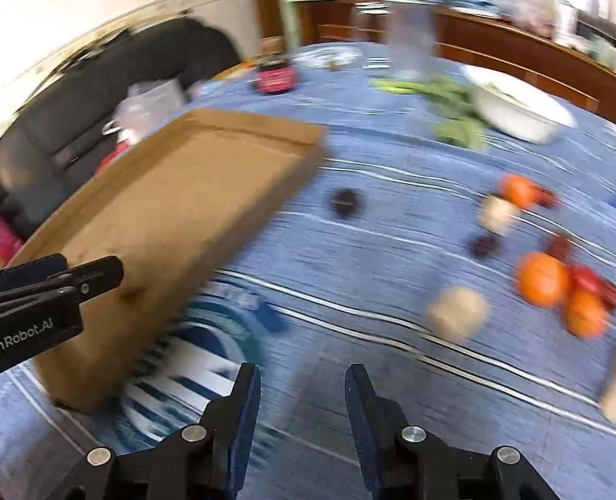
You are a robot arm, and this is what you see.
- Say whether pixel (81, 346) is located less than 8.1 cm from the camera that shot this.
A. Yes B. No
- B
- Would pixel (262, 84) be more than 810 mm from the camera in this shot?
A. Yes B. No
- B
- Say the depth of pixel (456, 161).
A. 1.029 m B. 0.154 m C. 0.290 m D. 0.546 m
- C
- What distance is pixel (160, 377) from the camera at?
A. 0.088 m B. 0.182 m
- B
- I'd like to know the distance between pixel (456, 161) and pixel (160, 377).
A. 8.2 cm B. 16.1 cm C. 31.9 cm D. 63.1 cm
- C
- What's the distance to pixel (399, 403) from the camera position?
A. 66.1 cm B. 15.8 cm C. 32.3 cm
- B
